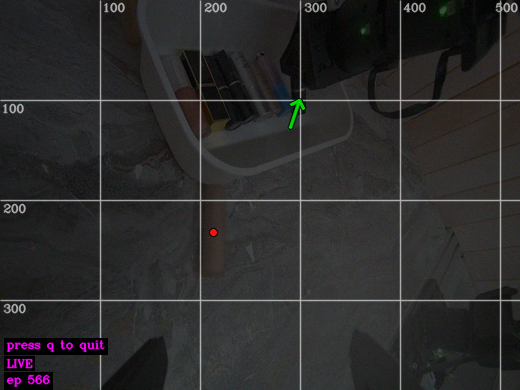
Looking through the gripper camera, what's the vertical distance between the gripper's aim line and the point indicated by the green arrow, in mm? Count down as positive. -69
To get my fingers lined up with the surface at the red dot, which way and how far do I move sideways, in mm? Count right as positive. -40
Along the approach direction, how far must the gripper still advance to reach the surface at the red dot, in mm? 119
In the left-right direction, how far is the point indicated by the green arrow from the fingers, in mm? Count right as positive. 55
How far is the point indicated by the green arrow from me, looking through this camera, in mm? 309
